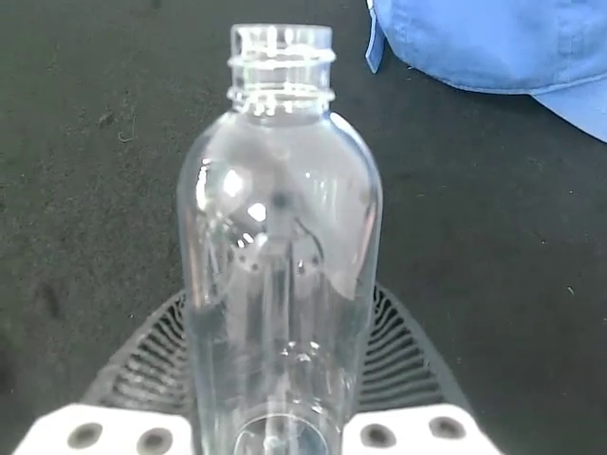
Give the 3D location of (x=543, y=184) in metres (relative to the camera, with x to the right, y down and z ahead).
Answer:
(0.134, -0.021, 0.235)

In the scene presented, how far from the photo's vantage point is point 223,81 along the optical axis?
0.289 metres

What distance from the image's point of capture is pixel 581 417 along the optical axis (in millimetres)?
199

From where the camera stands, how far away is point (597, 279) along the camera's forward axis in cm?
21.7

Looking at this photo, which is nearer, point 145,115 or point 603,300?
point 603,300

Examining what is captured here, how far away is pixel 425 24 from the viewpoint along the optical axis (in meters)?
0.235

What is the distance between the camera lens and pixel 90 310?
247 mm

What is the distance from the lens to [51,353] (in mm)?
242

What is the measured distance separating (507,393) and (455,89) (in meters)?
0.172

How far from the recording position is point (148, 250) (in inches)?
10.03

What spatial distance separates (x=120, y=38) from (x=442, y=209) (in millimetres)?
258

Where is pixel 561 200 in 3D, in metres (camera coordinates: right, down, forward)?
(0.141, -0.012, 0.232)

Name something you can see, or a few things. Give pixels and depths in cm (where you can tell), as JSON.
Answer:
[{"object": "clear bottle", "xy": [280, 189]}, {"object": "blue hat", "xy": [493, 42], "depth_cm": 22.3}]

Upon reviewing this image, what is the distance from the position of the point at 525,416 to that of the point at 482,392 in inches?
0.84

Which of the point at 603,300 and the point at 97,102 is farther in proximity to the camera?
the point at 97,102

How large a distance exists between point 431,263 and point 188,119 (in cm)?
17.7

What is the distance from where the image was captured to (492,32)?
0.220 meters
